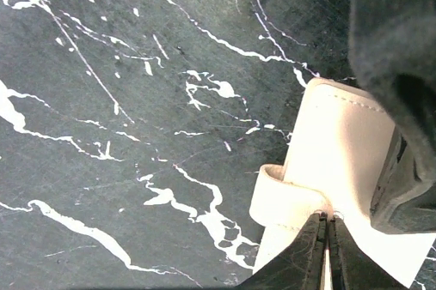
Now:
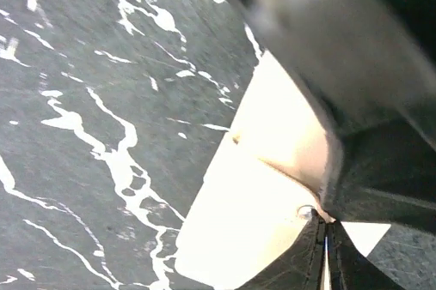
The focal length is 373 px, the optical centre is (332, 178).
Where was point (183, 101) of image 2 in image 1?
[255, 154]
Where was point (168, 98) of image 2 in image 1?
[242, 154]
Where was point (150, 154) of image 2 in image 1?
[237, 206]
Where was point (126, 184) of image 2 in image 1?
[221, 237]
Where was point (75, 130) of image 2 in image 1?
[171, 203]
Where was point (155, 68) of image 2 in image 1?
[226, 132]
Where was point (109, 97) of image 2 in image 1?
[193, 167]
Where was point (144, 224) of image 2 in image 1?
[244, 267]
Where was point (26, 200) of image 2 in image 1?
[143, 271]
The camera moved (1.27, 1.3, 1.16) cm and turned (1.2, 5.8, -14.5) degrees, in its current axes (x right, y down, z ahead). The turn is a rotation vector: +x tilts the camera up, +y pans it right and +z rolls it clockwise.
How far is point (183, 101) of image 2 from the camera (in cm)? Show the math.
In image 1: (255, 154)
Lens distortion: small
With the camera's turn undone = (255, 154) rotated by (-1.2, -5.8, 14.5) degrees = (223, 137)
Disparity in x = 223 - 183 = 40 px
Pixels from centre = 223 - 332 = -109 px
Depth = (focal length · move right - pixels from centre · move ahead) / disparity = (373 · 1.27 - (-109) · 1.16) / 40 = (473.71 - (-126.44)) / 40 = 600.15 / 40 = 15.0 cm
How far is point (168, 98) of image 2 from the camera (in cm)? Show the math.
In image 1: (242, 154)
Lens distortion: small
With the camera's turn undone = (242, 154) rotated by (-1.2, -5.8, 14.5) degrees = (210, 134)
Disparity in x = 210 - 168 = 42 px
Pixels from centre = 210 - 332 = -122 px
Depth = (focal length · move right - pixels from centre · move ahead) / disparity = (373 · 1.27 - (-122) · 1.16) / 42 = (473.71 - (-141.52)) / 42 = 615.23 / 42 = 14.6 cm
